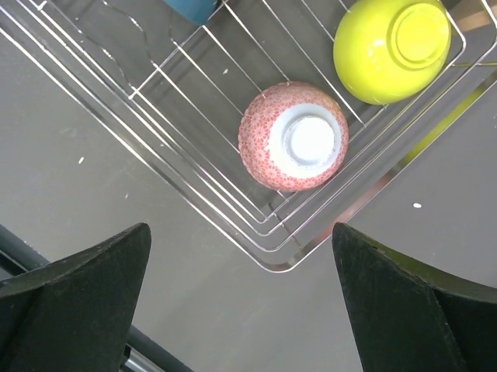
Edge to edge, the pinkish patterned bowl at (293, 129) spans eleven centimetres.
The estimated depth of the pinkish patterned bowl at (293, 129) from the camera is twenty-seven centimetres.
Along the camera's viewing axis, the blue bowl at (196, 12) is twenty-four centimetres out.
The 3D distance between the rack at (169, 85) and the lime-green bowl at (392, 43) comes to twenty-two centimetres.
